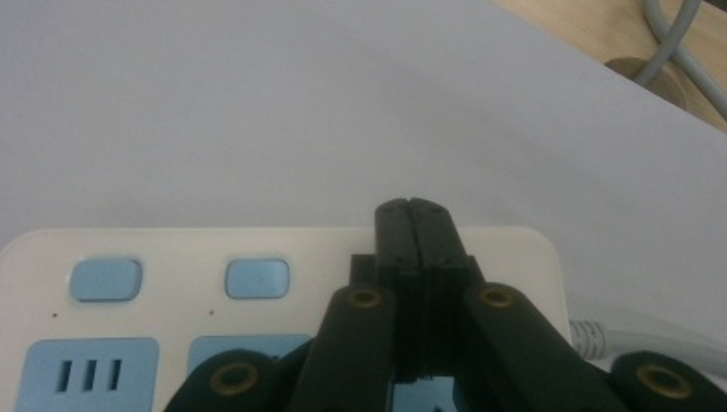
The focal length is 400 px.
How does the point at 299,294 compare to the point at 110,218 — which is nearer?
the point at 299,294

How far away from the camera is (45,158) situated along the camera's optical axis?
15.7 cm

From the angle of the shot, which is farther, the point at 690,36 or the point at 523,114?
the point at 690,36

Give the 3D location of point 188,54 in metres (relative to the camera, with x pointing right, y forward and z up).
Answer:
(-0.075, 0.174, 0.065)

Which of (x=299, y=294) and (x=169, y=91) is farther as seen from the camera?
(x=169, y=91)

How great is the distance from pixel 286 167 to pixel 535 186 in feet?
0.334

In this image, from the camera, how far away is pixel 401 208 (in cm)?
10.4

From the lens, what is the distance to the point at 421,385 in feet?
0.351

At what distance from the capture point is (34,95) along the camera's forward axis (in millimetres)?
164

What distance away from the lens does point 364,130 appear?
168 mm

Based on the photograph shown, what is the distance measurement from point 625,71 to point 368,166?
15.7cm

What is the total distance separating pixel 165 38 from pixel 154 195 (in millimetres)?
72

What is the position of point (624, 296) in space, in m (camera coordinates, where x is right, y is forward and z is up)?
(0.101, 0.153, -0.035)

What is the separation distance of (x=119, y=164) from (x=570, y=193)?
0.181m

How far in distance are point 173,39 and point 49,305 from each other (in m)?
0.118

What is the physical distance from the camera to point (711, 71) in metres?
0.213

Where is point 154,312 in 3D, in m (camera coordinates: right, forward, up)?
(-0.058, 0.113, -0.030)

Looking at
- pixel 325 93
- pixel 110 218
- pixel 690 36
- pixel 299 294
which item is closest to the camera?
pixel 299 294

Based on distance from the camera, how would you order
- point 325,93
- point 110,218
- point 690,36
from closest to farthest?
point 110,218 → point 325,93 → point 690,36

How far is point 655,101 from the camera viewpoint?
180mm

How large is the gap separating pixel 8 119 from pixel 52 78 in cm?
2.3

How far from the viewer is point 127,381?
0.353ft

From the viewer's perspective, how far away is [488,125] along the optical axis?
17.2 cm
